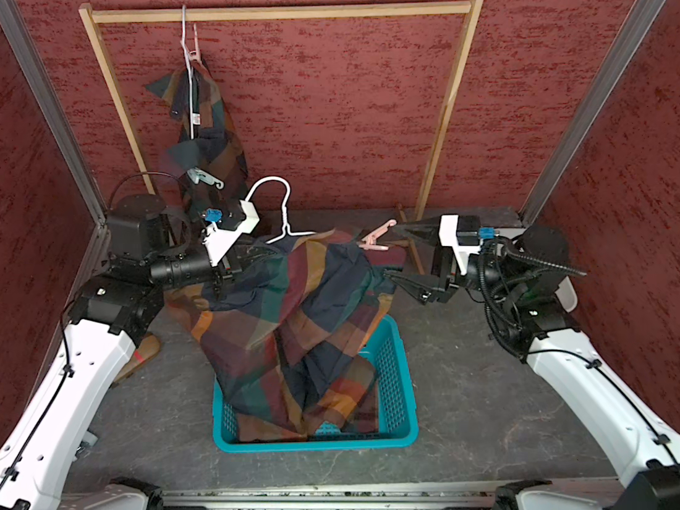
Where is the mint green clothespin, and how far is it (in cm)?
(196, 174), 69.8 cm
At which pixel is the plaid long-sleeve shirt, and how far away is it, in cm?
(283, 331), 76.8 cm
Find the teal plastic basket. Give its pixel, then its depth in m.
(398, 421), 0.816 m
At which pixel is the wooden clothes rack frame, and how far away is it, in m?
(469, 7), 0.695 m
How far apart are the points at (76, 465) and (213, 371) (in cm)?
33.2
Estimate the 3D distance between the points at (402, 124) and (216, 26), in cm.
45.8
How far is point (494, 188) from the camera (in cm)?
120.1
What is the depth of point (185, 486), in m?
0.80
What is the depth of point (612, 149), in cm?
95.2
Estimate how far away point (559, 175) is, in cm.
113.2
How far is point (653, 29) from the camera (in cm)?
84.8
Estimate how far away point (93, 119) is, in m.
1.04
